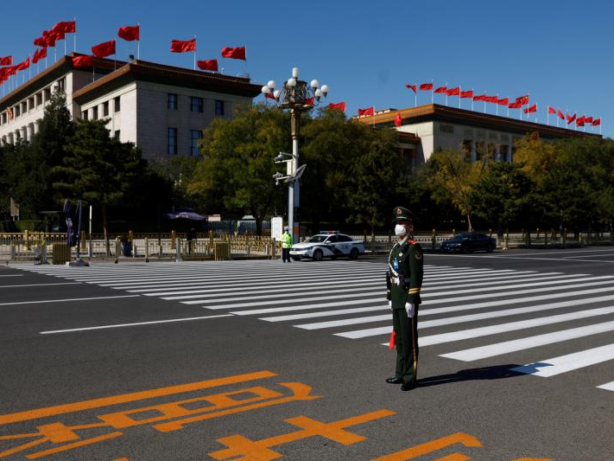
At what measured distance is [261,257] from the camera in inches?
1282

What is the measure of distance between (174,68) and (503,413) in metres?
66.7

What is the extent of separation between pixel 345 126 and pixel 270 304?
3208 cm

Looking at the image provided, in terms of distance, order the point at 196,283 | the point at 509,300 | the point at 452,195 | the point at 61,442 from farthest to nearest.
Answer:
the point at 452,195 → the point at 196,283 → the point at 509,300 → the point at 61,442

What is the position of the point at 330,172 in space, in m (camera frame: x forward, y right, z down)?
(42.48, 1.63, -4.03)

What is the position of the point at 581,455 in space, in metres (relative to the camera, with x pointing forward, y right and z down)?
(4.46, 2.02, 1.65)

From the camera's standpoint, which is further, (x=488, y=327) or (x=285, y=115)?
(x=285, y=115)

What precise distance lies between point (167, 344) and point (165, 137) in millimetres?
62213

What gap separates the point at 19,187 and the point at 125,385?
165 feet

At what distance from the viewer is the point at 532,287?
16.5 meters

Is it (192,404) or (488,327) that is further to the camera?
(488,327)

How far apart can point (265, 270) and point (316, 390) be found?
17.0m

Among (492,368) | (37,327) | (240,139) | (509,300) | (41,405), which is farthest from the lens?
(240,139)

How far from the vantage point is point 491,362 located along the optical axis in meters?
7.40

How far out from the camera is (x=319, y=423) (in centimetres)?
514

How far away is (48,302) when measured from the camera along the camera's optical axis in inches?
511

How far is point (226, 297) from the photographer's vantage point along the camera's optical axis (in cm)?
1405

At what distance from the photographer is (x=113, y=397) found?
5.89m

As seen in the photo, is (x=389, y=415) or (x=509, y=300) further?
(x=509, y=300)

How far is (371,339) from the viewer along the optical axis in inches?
350

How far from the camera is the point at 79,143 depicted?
4297 cm

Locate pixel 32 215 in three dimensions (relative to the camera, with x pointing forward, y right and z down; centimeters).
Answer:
(5113, -2285, -122)

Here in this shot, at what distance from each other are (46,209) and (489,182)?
3603cm
